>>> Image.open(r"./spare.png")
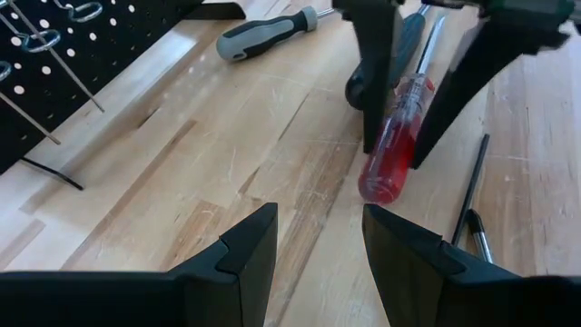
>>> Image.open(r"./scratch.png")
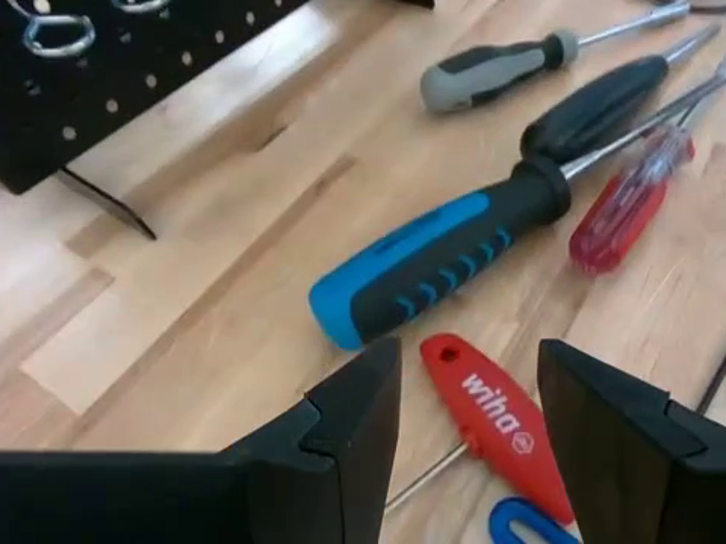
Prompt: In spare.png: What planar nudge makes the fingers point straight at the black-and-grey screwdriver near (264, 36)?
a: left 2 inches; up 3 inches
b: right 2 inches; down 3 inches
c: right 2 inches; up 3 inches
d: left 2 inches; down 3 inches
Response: a

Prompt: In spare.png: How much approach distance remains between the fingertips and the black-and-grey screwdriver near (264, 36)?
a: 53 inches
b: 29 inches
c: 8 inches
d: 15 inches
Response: c

